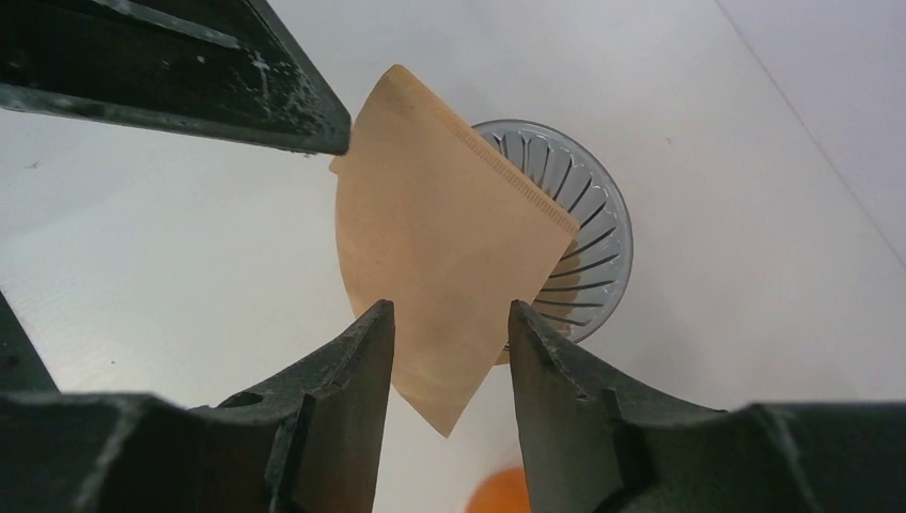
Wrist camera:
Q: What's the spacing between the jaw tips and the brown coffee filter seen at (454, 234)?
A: 4.9 centimetres
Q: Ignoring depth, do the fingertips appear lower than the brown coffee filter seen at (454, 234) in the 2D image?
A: yes
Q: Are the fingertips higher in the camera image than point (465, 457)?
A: yes
